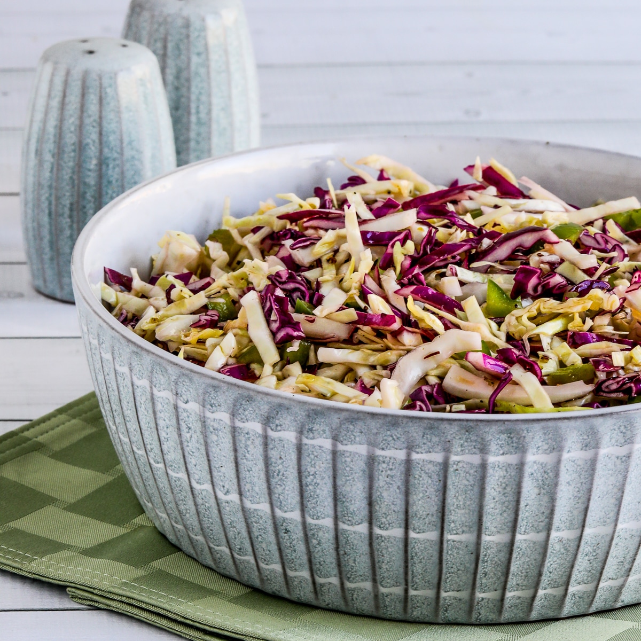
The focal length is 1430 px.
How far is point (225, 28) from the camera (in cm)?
54.7
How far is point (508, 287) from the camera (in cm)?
37.4
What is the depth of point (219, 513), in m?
0.346
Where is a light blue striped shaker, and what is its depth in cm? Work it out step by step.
Location: (87, 145)
Edges: (36, 288), (124, 41)
Size in the image = √((124 - 36)² + (288 - 41)²) = 262 px
Physical size ≈ 9.2 cm
Distance from the camera = focal length · physical size / size in the image = 1430 · 9.2 / 262 = 50.2 cm
